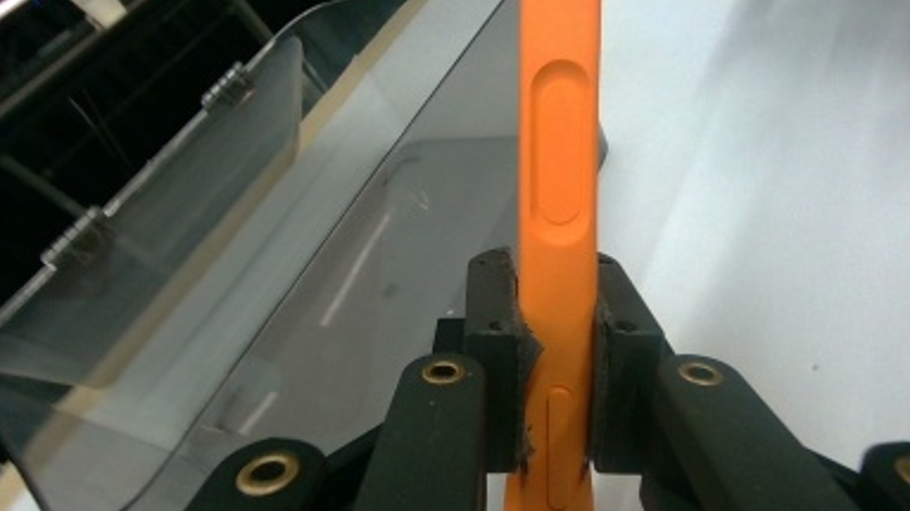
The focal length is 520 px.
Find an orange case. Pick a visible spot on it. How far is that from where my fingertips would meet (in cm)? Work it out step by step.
Where the fingertips would meet: pixel (538, 293), depth ≈ 11.4 cm
Orange case: pixel (547, 497), depth ≈ 8.7 cm
Ahead = object depth - fingertip depth = 8.7 - 11.4 = -2.7 cm
Right of the fingertips ≈ -0.1 cm
Down from the fingertips ≈ 3.3 cm
Distance = √(ahead² + right² + down²) = √((-2.7)² + (-0.1)² + 3.3²) = 4.3 cm
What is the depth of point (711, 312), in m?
0.182
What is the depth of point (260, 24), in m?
1.588
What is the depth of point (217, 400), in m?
0.273
